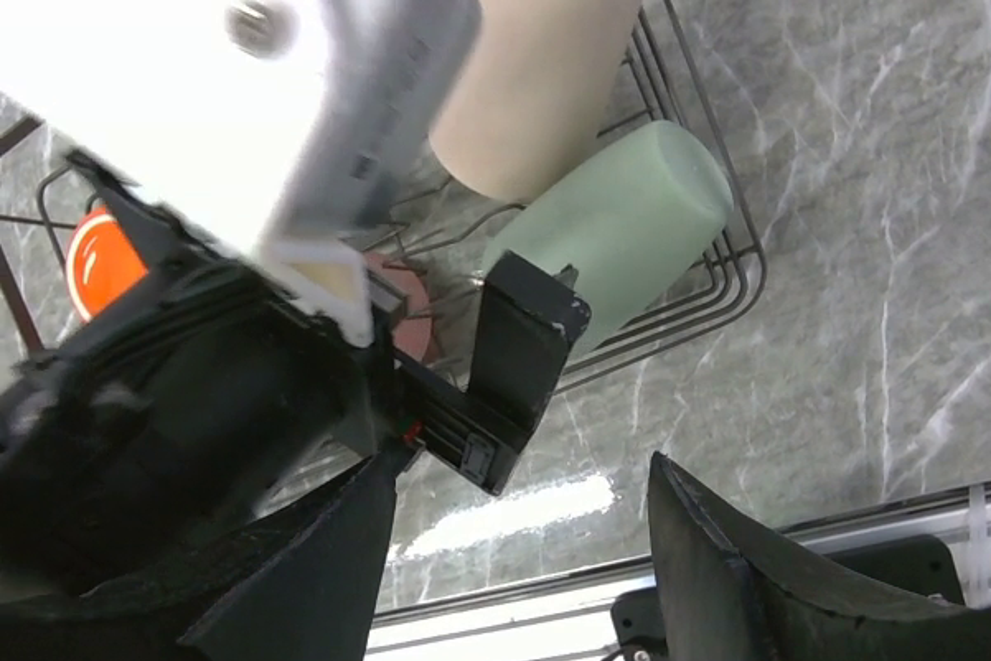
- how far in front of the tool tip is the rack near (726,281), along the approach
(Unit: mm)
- 214 mm
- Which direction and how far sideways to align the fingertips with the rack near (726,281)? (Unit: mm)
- right by 113 mm
